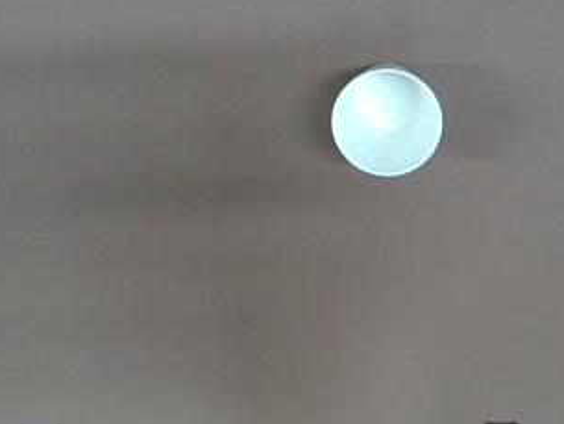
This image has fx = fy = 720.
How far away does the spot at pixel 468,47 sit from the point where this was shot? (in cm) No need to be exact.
Roughly 55 cm.
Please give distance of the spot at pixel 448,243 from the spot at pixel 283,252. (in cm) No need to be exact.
Roughly 14 cm.
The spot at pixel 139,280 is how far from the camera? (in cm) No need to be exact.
Roughly 66 cm.
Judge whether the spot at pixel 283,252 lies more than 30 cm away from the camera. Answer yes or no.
Yes.
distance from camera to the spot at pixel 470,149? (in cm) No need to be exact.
Roughly 58 cm.
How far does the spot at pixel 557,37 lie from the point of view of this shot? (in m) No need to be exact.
Roughly 0.53 m.
